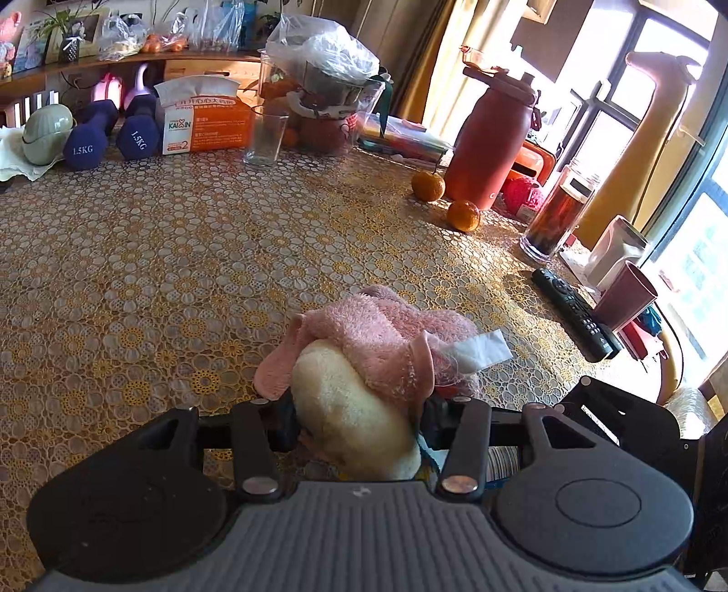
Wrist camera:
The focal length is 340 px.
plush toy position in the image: (364, 364)
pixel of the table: (137, 273)
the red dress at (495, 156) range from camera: not found
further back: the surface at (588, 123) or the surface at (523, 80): the surface at (588, 123)
